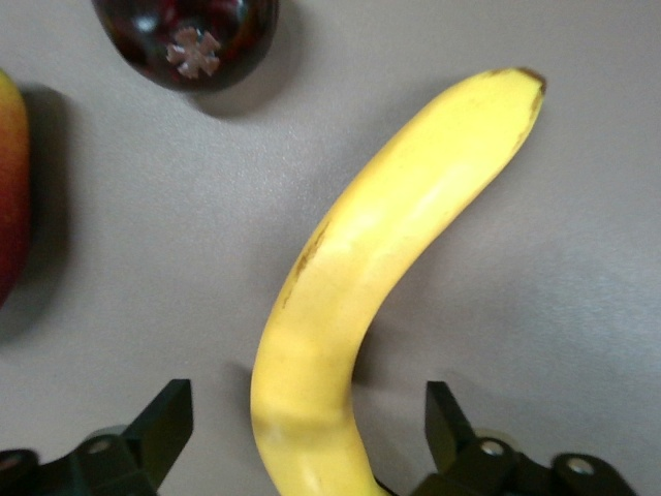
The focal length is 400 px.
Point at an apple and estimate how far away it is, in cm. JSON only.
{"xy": [14, 134], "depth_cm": 15.6}
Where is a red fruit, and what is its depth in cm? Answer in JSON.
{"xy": [191, 45], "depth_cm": 12.6}
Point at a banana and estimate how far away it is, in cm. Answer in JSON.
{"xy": [444, 157], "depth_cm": 13.1}
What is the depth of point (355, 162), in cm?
16.8
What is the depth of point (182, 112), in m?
0.17
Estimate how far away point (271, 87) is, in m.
0.17
